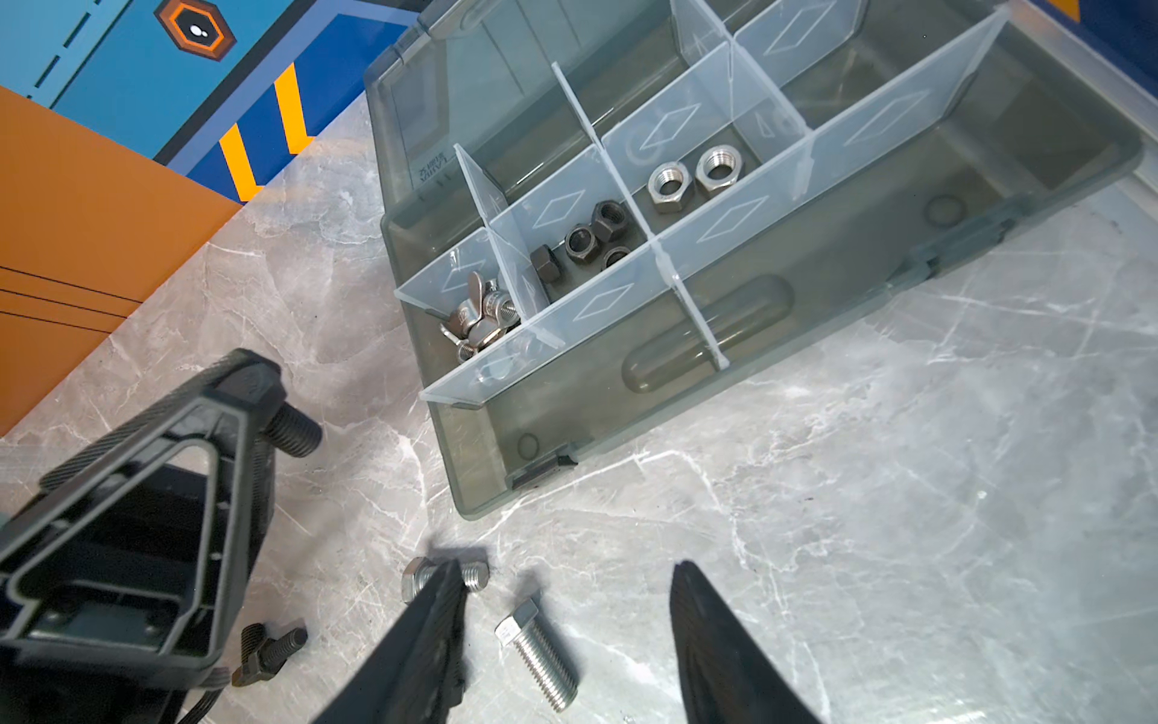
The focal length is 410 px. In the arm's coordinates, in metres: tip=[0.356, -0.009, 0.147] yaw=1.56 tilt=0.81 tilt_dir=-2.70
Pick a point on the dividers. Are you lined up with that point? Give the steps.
Dividers: pixel (559, 209)
Going straight down, the gripper lands at: (668, 512)
Offset right in the picture: about -0.047 m
Offset up in the picture: about 0.159 m
Picture right, in the arm's axes = (cos(yaw), sin(yaw)) = (cos(1.56), sin(1.56)) = (0.011, 1.000)
Picture up, in the arm's axes = (-sin(yaw), cos(yaw)) = (-1.000, 0.011)
Move = offset right * picture right + offset up * picture up = -0.047 * (0.011, 1.000) + 0.159 * (-1.000, 0.011) = (-0.160, -0.045) m
New position = tip + move = (0.356, -0.009) + (-0.160, -0.045) = (0.196, -0.054) m
Distance to move = sqrt((-0.160)^2 + (-0.045)^2) = 0.166 m
Lined up (within 0.02 m)? 0.166 >= 0.02, so no
